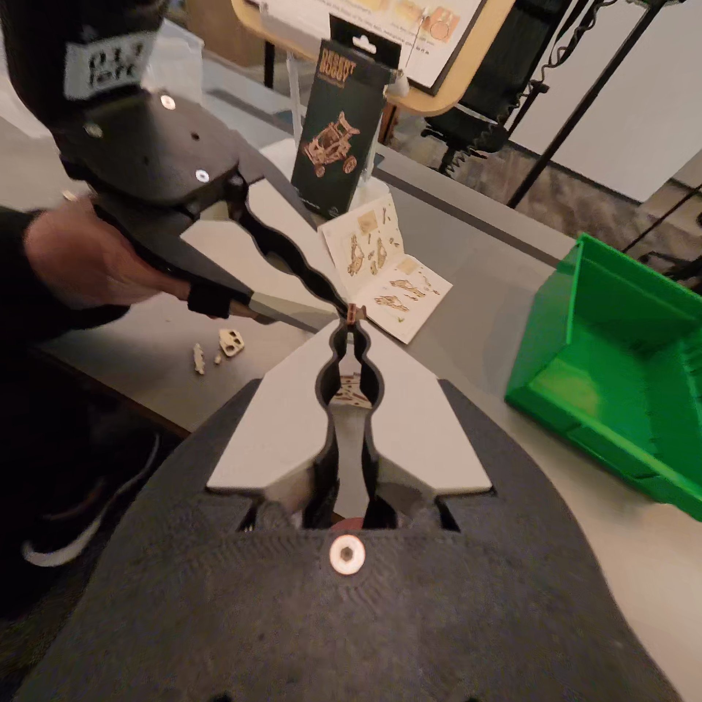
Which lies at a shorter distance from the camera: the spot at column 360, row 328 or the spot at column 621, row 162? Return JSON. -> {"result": "spot at column 360, row 328"}
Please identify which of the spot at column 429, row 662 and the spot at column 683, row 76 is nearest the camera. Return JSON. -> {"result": "spot at column 429, row 662"}
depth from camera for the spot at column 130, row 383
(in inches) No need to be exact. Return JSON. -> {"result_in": 9}
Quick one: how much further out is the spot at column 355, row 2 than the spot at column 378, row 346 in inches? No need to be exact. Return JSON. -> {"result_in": 10}
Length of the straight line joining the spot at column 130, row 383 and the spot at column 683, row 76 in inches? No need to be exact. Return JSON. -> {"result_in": 202}
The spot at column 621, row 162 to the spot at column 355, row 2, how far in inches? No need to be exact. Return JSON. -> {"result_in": 190}
